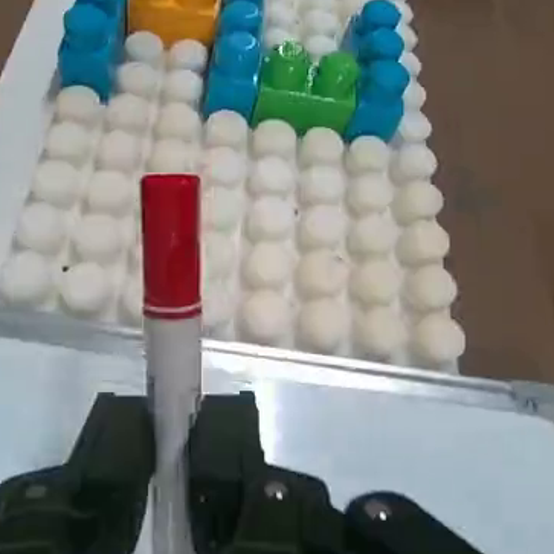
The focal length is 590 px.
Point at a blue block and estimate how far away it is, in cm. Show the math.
Location: (234, 72)
Endpoints: (228, 109), (240, 31)
Apparent size = sqrt((240 - 228)^2 + (109 - 31)^2) = 79 px
Real size: about 4.8 cm
Depth = focal length * real size / apparent size = 590 * 4.8 / 79 = 35.8 cm
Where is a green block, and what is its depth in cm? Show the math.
Location: (305, 95)
Endpoints: (262, 80), (354, 99)
Apparent size = sqrt((354 - 262)^2 + (99 - 80)^2) = 94 px
Real size: about 6.0 cm
Depth = focal length * real size / apparent size = 590 * 6.0 / 94 = 37.7 cm
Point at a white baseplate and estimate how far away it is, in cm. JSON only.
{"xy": [325, 244], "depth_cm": 33.7}
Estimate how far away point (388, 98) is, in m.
0.370
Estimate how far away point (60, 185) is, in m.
0.330
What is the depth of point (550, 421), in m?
0.306
